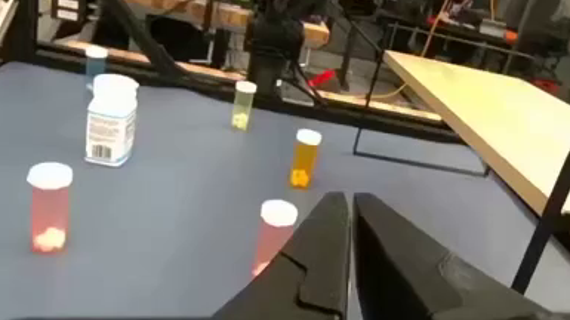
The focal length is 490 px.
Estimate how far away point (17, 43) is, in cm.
70.7
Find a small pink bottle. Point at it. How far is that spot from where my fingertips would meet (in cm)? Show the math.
Where the fingertips would meet: at (360, 218), depth ≈ 10.9 cm
Small pink bottle: at (52, 175), depth ≈ 33.1 cm
Forward = object depth - fingertip depth = 33.1 - 10.9 = 22.2 cm
Right of the fingertips ≈ -19.0 cm
Down from the fingertips ≈ 0.9 cm
Distance = √(forward² + right² + down²) = √(22.2² + (-19.0)² + 0.9²) = 29.2 cm
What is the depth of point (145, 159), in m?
0.519
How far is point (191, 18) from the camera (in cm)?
175.4
